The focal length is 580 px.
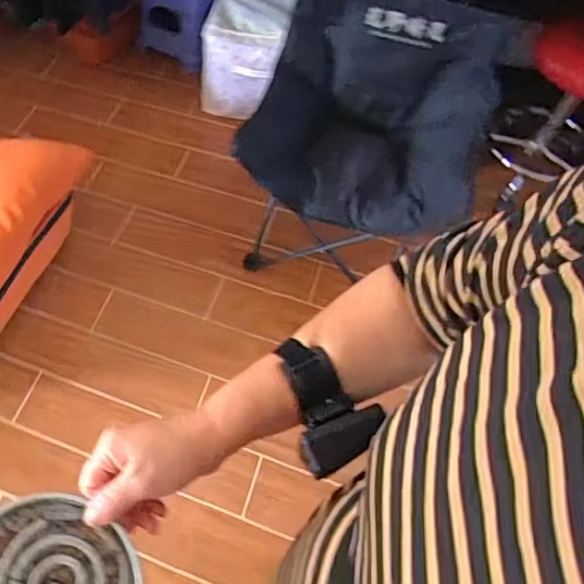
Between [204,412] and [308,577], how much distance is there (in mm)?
130

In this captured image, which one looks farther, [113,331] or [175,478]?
[113,331]

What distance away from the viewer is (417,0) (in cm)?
132.9

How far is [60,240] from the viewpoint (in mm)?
1612

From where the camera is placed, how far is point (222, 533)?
1.285 meters

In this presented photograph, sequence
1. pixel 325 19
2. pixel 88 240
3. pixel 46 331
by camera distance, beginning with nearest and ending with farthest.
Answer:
pixel 325 19 < pixel 46 331 < pixel 88 240

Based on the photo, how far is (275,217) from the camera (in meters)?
1.730

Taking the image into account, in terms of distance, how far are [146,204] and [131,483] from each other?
4.878 feet

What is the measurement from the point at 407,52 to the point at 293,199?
42.7 cm

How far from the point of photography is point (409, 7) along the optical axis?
134.8 centimetres

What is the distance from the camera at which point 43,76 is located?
1.993 metres

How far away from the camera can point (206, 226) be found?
1774 millimetres

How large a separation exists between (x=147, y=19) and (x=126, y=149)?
0.529 metres

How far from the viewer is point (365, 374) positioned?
465 millimetres

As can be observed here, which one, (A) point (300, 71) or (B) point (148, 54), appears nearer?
(A) point (300, 71)

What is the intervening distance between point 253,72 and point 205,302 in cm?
75.3

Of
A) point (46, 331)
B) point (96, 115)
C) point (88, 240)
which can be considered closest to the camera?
point (46, 331)

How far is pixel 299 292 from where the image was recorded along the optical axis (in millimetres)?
1673

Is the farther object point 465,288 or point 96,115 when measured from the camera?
point 96,115

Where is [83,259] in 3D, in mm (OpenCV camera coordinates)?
(-618, -96, 1621)

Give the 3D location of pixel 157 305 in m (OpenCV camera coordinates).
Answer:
(-0.383, 0.038, 1.589)

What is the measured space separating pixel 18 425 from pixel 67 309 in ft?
1.137

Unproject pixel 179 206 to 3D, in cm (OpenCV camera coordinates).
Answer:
(-36.7, -27.5, 180.5)
